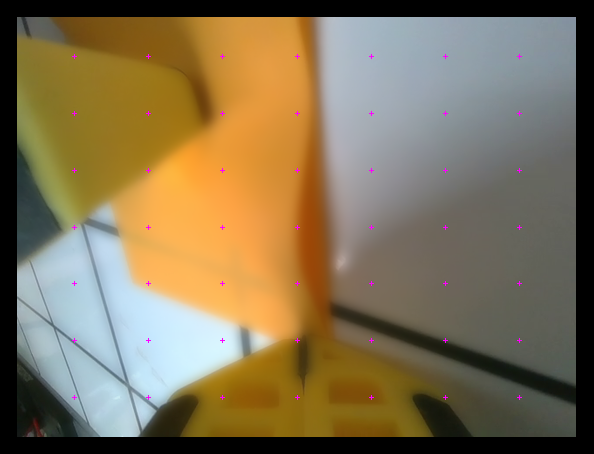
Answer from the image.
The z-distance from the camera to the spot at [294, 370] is 2.9 in.
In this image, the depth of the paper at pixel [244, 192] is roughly 3.6 in.
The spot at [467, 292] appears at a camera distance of 2.6 in.
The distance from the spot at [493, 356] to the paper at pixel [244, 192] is 2.6 in.
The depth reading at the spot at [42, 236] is 2.6 in.
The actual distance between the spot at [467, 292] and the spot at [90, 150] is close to 3.0 in.
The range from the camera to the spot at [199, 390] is 2.6 in.
